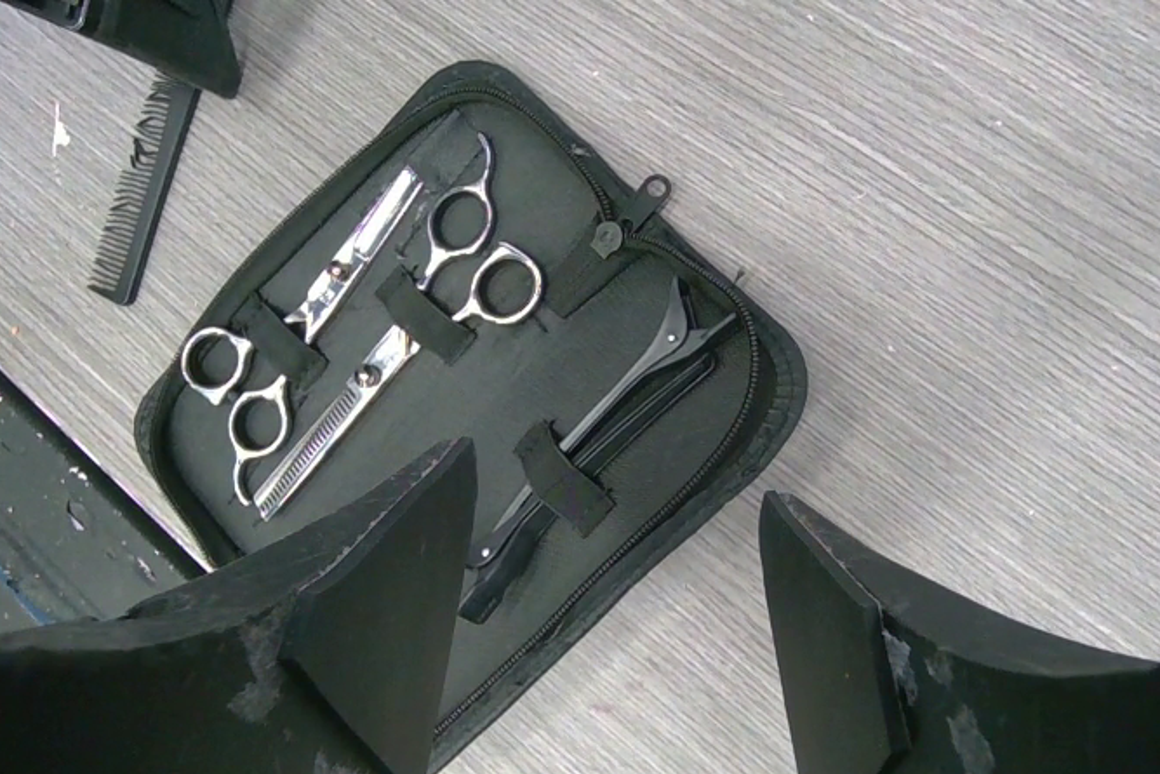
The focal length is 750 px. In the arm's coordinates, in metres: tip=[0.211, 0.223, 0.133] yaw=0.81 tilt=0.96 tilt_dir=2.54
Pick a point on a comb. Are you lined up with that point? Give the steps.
Comb: pixel (143, 183)
Where the gripper would land, going straight down: (668, 491)
Offset right in the image ≈ -0.230 m
Offset up in the image ≈ 0.124 m
Image right, in the arm's axes = (cos(yaw), sin(yaw)) = (cos(0.81), sin(0.81)) = (0.689, 0.724)
Image up, in the arm's axes = (-sin(yaw), cos(yaw)) = (-0.724, 0.689)
Move = offset right × image right + offset up × image up = -0.230 × (0.689, 0.724) + 0.124 × (-0.724, 0.689) = (-0.248, -0.081) m
Goal = tip + move = (0.211, 0.223) + (-0.248, -0.081) = (-0.037, 0.142) m
Distance to move = √((-0.248)² + (-0.081)²) = 0.261 m
Lined up (within 0.02 m)? 0.261 ≥ 0.02, so no
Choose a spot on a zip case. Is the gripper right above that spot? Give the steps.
Zip case: pixel (614, 374)
Where the gripper would land, going straight down: (668, 491)
Offset right in the image ≈ -0.023 m
Offset up in the image ≈ 0.039 m
Image right, in the arm's axes = (cos(yaw), sin(yaw)) = (cos(0.81), sin(0.81)) = (0.689, 0.724)
Image up, in the arm's axes = (-sin(yaw), cos(yaw)) = (-0.724, 0.689)
Move = offset right × image right + offset up × image up = -0.023 × (0.689, 0.724) + 0.039 × (-0.724, 0.689) = (-0.044, 0.010) m
Goal = tip + move = (0.211, 0.223) + (-0.044, 0.010) = (0.167, 0.233) m
Distance to move = √((-0.044)² + 0.010²) = 0.045 m
Lined up (within 0.02 m)? 0.045 ≥ 0.02, so no
